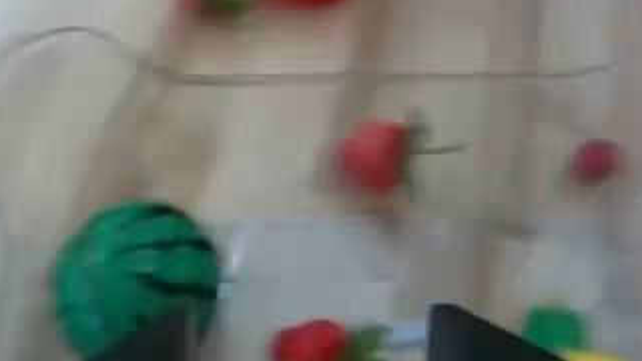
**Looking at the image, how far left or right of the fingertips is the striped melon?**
left 4.9 centimetres

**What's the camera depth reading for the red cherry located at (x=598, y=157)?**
around 29.4 centimetres

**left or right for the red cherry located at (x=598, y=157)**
right

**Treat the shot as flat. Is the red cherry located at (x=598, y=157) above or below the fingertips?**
above

